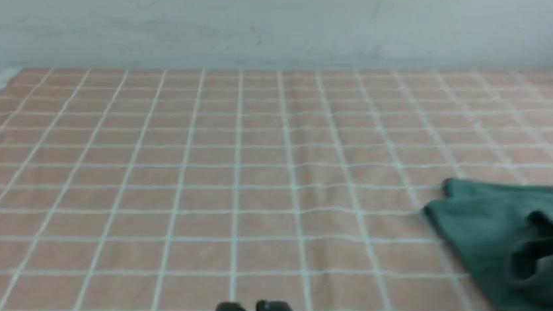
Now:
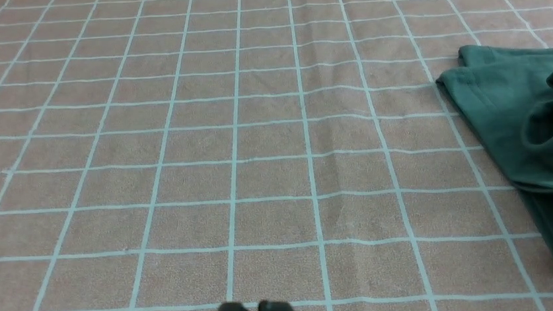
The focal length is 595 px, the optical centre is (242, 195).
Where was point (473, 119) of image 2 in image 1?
[459, 249]
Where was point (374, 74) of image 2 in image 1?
[365, 198]
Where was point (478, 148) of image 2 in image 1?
[465, 276]
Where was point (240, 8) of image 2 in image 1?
[240, 127]
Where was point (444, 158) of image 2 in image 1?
[434, 283]
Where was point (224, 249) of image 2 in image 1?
out of view
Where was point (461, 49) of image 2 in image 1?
[445, 181]
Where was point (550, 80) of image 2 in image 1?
[529, 218]
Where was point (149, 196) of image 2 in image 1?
[150, 304]
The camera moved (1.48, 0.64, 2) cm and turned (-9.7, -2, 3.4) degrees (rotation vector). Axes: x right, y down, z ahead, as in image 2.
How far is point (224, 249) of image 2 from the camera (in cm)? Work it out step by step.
In image 1: out of view, so can't triangulate
Depth by eye ~ 31.3 cm
